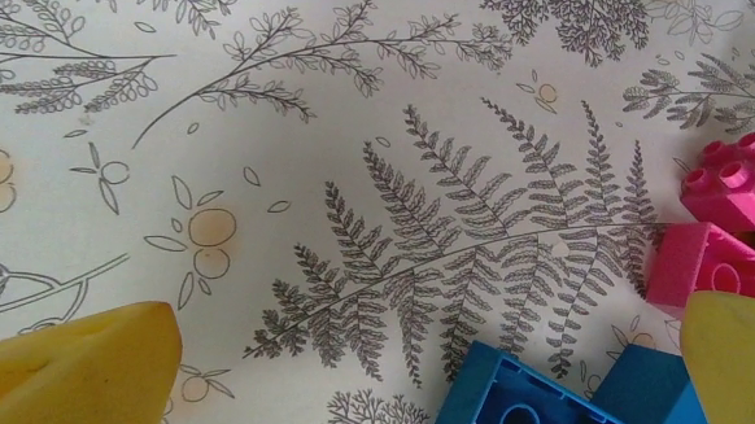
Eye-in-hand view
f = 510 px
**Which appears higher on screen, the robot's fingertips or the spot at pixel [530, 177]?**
The spot at pixel [530, 177] is higher in the frame.

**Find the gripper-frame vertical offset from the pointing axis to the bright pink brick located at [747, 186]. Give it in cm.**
Move the gripper 2.1 cm down.

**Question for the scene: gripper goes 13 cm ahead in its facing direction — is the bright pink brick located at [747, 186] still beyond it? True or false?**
False

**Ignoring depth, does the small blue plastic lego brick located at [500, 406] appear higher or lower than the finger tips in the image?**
In the image, the small blue plastic lego brick located at [500, 406] appears lower than the finger tips.

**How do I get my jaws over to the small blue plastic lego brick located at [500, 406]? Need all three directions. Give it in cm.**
2.1 cm to the right, 6.0 cm down and 2.6 cm forward.

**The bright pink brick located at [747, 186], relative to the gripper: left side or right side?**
Right, as far as I can tell.

